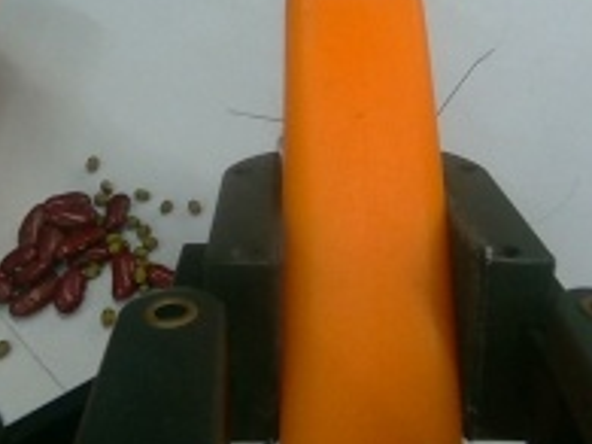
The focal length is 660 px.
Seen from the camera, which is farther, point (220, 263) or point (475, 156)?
point (475, 156)

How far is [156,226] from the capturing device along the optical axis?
22.6cm

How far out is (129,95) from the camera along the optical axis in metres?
0.252

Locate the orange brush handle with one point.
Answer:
(353,111)

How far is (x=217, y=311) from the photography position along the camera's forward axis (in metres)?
0.073

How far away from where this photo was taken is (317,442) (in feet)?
0.257

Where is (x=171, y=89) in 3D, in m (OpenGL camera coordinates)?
(-0.049, 0.052, -0.254)

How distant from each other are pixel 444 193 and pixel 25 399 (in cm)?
15.5

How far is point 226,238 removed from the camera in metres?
0.083

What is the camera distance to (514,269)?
7.6 centimetres

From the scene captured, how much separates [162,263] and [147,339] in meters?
0.154

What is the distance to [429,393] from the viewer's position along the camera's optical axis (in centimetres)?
7.9

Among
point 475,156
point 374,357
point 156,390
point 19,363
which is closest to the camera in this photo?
point 156,390

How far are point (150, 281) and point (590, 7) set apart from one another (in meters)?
0.223

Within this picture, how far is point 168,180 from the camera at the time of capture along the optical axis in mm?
235

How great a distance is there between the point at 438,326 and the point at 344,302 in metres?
0.012

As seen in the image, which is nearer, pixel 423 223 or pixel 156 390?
pixel 156 390

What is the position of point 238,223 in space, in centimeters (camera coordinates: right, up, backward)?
(-0.8, 0.0, -8.6)
